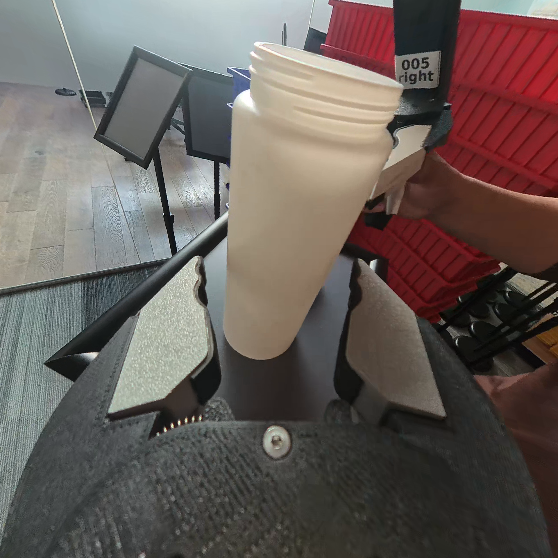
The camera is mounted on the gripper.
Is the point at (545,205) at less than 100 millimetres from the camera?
no
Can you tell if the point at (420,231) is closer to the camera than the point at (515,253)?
no
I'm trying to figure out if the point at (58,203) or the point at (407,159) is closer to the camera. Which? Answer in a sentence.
In the depth comparison of the point at (58,203) and the point at (407,159), the closer one is the point at (407,159).
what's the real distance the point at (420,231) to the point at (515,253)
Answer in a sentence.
The 3D distance between the point at (420,231) and the point at (515,253) comes to 381 millimetres.
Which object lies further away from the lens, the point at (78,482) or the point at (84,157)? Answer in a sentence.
Depth comparison of the point at (78,482) and the point at (84,157): the farther is the point at (84,157).
